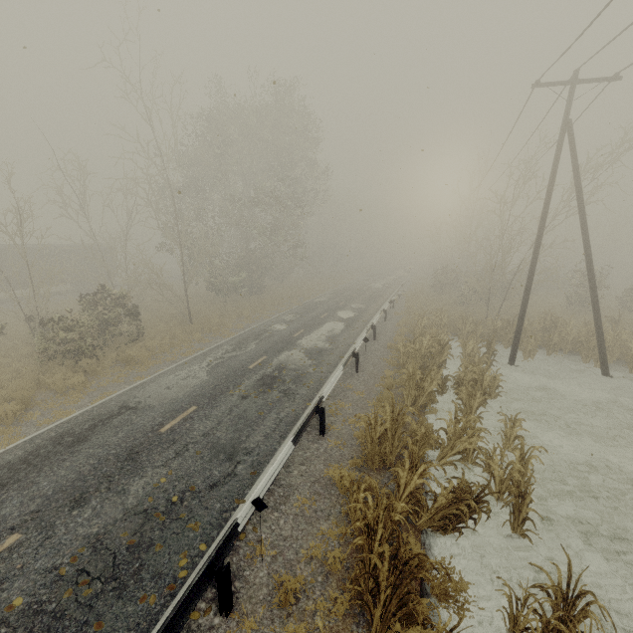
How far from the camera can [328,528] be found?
6492 millimetres

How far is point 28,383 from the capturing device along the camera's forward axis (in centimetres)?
1227

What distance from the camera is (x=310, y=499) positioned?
725cm

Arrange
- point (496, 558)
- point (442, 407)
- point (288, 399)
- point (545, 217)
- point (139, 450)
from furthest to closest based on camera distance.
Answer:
point (545, 217) → point (442, 407) → point (288, 399) → point (139, 450) → point (496, 558)

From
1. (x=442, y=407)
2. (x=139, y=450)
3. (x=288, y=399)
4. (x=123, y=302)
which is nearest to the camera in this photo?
(x=139, y=450)

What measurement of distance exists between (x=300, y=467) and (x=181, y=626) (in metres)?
3.89

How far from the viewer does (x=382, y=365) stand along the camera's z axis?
15054mm

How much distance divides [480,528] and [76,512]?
869cm

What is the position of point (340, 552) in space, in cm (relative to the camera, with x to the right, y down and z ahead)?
(46, 446, 599)

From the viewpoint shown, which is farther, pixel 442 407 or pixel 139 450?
pixel 442 407

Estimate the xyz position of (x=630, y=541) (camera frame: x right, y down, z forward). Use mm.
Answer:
(6739, 4842, 6819)

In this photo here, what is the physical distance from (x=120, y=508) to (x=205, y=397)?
15.9ft

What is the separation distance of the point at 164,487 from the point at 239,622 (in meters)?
3.38

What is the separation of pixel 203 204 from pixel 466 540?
2625 centimetres

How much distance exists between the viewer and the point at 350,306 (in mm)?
27597

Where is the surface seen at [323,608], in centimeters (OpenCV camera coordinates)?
(12, 462, 502)

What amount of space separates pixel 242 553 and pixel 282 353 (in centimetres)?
1023

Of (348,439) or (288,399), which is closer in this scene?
(348,439)

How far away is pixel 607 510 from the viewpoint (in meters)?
7.62

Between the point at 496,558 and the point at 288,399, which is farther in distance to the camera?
the point at 288,399

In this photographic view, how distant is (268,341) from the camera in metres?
17.7

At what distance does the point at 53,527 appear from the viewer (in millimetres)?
6188

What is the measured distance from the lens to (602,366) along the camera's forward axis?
14407mm
